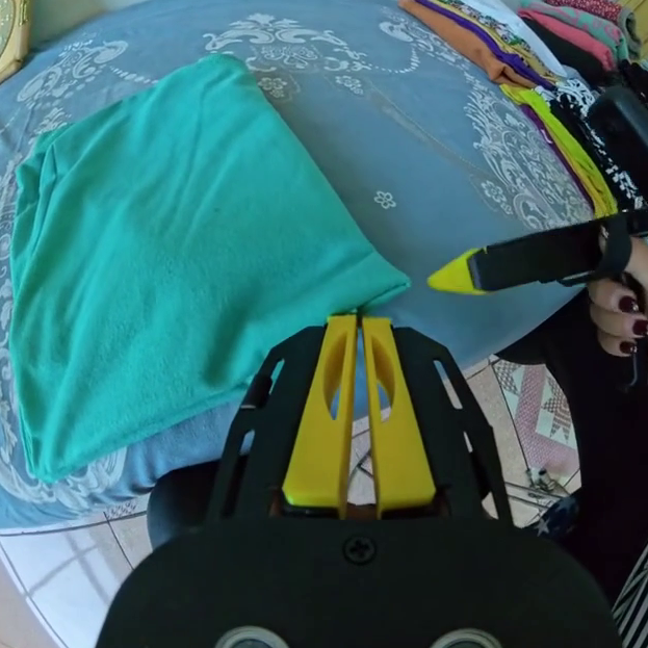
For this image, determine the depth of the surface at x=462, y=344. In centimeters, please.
27.0 centimeters

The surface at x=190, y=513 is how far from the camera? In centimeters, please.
18.2 centimeters

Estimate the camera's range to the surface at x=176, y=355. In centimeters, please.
16.8 centimeters

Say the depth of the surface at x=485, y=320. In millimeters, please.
280 millimeters

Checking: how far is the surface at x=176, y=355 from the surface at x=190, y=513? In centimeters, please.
12.3 centimeters

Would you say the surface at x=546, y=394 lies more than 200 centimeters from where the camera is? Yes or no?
No

